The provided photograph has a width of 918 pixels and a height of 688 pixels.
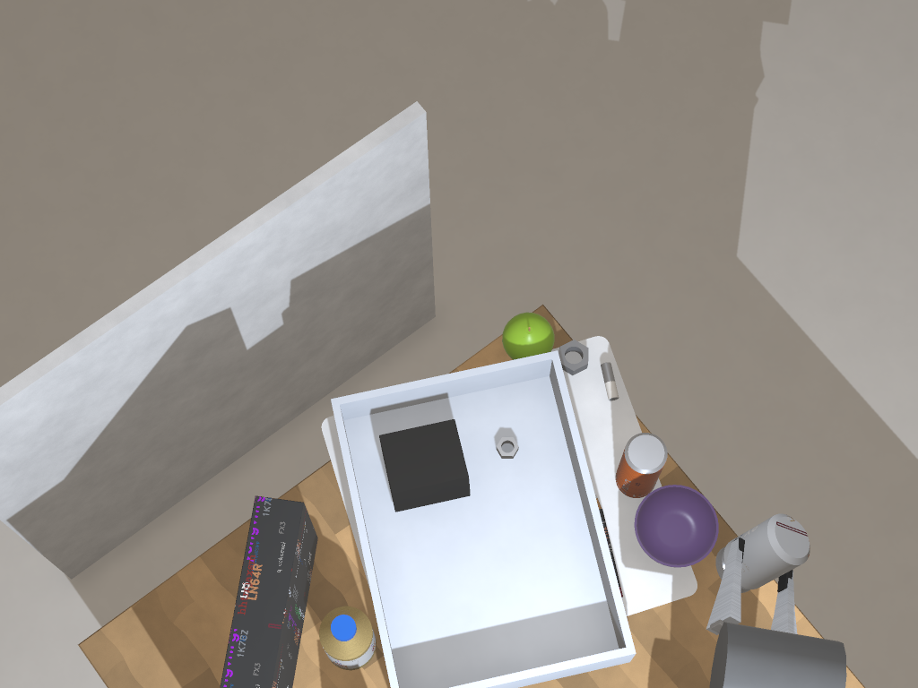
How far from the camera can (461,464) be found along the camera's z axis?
2.06 m

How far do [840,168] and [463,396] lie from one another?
1.16 metres

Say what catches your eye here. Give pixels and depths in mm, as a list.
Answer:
- battery [610,381]: 2158 mm
- box [425,465]: 2062 mm

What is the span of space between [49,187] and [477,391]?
46.64 inches

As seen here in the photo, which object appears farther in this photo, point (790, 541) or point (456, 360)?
point (456, 360)

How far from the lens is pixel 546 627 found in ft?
6.77

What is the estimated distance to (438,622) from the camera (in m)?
2.07

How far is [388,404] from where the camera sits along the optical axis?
2.13m

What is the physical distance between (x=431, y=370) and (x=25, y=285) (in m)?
0.75

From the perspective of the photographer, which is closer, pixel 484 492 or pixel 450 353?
pixel 484 492

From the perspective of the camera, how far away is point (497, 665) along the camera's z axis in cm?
204.8

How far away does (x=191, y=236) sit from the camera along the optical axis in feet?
9.70

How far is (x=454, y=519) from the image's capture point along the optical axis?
83.04 inches

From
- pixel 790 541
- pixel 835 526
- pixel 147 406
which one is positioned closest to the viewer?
pixel 790 541

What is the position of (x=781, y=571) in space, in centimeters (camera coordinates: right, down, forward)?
(35.9, 25.3, 180.9)

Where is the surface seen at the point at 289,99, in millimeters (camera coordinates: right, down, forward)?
(-318, -458, 3046)

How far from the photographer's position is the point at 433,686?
203.9 centimetres

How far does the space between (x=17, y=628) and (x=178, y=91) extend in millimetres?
1028
